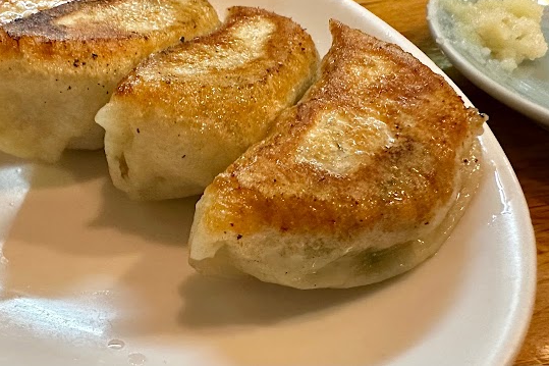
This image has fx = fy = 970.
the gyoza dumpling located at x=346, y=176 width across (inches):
2.0
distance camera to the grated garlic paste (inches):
13.1
